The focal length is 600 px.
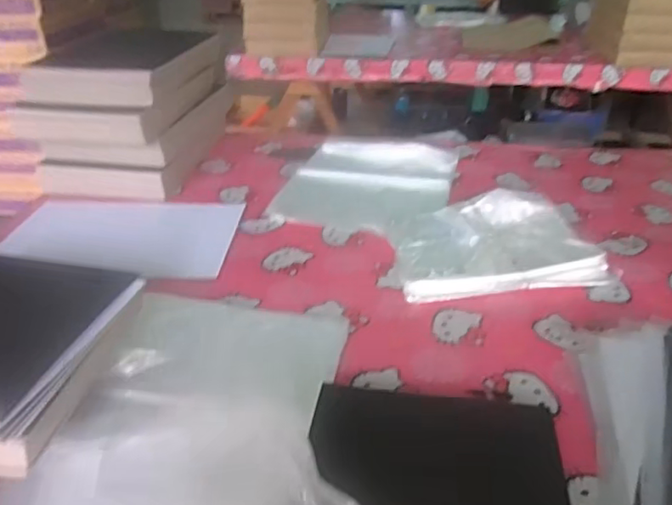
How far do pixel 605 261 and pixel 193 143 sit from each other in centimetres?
89.9

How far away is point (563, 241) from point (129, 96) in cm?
82.8

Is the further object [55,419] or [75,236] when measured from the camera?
[75,236]

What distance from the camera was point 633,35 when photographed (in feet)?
7.170

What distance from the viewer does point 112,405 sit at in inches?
26.86

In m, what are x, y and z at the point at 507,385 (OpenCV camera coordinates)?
(0.210, 0.163, 0.727)

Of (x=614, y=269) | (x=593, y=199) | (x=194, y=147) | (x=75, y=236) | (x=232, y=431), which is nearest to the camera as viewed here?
(x=232, y=431)

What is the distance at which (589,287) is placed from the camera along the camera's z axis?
0.902m

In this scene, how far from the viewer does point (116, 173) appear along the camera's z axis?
1.207m

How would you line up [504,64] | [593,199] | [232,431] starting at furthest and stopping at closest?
[504,64]
[593,199]
[232,431]

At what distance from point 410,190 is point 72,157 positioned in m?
0.680

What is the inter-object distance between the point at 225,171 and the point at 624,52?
171.9 cm

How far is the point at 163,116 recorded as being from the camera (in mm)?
1172

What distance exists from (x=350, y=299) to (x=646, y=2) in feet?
6.181

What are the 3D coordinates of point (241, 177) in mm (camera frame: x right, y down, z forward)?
(-203, -163, 1295)

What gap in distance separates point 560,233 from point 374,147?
0.528m

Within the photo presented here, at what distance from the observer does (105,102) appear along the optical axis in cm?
113.9

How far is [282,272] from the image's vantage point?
0.966 metres

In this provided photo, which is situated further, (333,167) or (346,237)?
(333,167)

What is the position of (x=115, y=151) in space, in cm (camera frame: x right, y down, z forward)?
(-42.9, -19.7, 117.7)

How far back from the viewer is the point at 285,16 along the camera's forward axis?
236.5 centimetres

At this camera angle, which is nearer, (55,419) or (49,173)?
(55,419)

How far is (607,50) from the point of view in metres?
2.309
